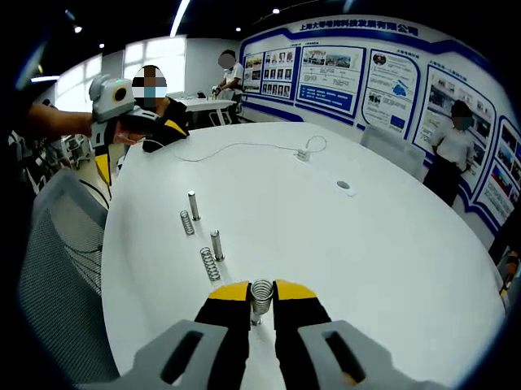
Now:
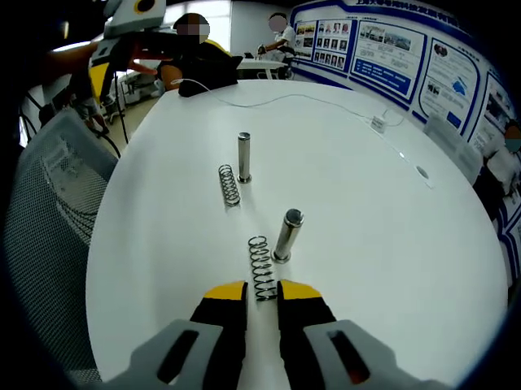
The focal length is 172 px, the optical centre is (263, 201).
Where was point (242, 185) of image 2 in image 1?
[195, 222]
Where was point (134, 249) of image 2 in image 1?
[135, 266]
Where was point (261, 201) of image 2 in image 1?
[207, 230]
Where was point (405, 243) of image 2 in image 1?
[313, 241]
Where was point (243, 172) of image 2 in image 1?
[195, 214]
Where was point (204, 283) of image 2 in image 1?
[180, 277]
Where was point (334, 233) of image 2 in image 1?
[253, 242]
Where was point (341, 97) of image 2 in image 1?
[275, 136]
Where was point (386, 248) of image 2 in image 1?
[293, 246]
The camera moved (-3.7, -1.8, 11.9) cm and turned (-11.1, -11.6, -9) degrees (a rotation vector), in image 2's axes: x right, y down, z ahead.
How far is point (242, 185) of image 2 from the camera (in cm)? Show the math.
In image 1: (195, 222)
Lens distortion: small
Corrected for the turn = (195, 222) rotated by (11.1, 11.6, 9) degrees = (233, 181)
Parallax in x = 233 − 242 = -9 px, too small to triangulate
Depth ≈ 18.9 cm
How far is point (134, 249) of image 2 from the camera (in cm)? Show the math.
In image 1: (135, 266)
Lens distortion: too large to triangulate
Depth ≈ 12.8 cm
